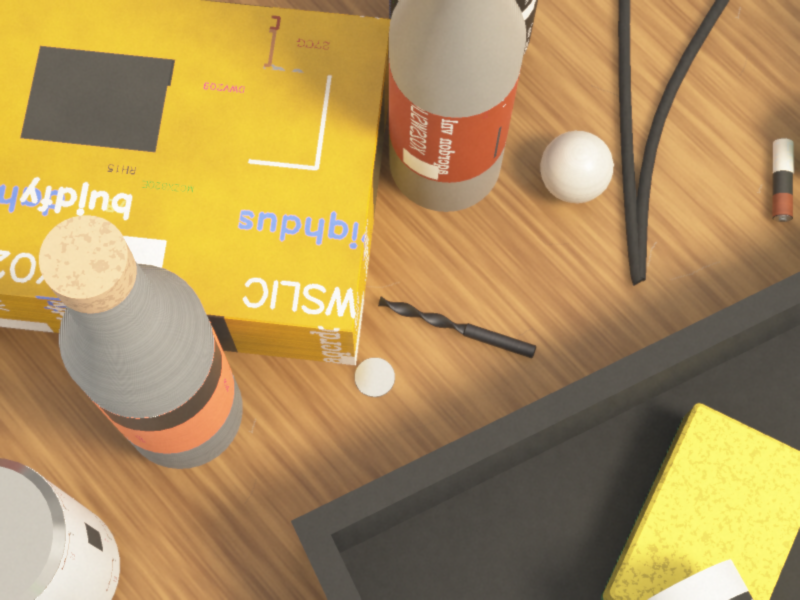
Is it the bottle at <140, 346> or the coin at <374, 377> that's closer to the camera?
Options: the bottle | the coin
the bottle
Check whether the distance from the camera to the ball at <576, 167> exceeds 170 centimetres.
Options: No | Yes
No
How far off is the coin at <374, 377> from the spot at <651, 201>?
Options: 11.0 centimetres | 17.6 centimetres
17.6 centimetres
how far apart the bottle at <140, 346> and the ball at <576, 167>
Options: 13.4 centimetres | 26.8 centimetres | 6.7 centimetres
26.8 centimetres
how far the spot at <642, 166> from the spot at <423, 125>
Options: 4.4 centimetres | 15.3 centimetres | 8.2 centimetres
15.3 centimetres
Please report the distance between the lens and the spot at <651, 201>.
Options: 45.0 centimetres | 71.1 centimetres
71.1 centimetres
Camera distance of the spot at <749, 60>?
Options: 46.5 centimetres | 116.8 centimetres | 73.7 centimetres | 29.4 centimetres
73.7 centimetres
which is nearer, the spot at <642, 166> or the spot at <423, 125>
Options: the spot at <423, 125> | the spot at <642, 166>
the spot at <423, 125>
